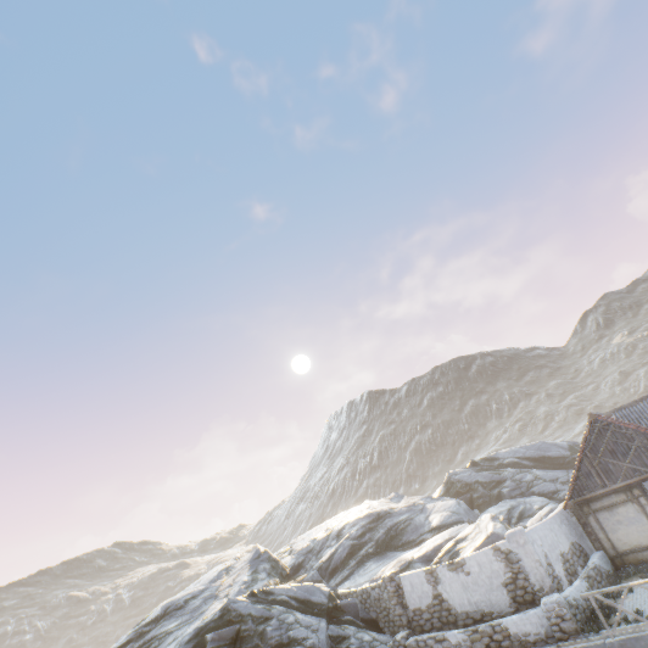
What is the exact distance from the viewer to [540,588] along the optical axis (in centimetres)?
1328

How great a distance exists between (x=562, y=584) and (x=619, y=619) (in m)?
1.93

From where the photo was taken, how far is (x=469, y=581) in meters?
14.8

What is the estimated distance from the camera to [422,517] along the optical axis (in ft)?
94.2

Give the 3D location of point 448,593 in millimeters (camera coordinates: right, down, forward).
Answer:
(5019, 10841, 15142)

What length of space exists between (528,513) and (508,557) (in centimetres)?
1483

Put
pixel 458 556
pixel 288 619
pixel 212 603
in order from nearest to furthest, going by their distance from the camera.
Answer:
pixel 288 619, pixel 458 556, pixel 212 603

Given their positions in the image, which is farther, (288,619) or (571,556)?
(288,619)

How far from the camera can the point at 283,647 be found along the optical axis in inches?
592

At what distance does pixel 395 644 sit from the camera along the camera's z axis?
49.8ft

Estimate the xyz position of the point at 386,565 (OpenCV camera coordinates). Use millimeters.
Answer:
(3706, 14200, 22277)

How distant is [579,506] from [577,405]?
2846 inches

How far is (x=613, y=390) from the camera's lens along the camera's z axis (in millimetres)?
75464

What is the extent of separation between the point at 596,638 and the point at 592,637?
94 mm

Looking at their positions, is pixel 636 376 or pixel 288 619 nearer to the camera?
pixel 288 619

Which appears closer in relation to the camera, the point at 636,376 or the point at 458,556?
the point at 458,556

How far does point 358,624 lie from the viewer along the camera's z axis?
55.8ft

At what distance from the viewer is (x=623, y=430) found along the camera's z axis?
1620 cm

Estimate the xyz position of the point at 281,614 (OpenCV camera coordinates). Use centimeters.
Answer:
(-177, 1256, 1651)

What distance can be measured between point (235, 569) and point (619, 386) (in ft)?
268

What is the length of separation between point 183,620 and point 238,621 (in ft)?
23.5

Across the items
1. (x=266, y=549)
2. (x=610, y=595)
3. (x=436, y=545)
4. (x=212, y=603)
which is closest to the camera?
(x=610, y=595)

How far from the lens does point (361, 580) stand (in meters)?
21.8
